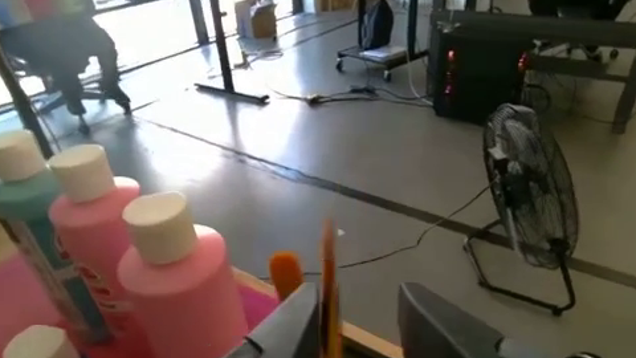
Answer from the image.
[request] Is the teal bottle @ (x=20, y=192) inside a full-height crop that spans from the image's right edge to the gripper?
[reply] no
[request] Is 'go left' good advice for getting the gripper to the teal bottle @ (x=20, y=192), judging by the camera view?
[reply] yes
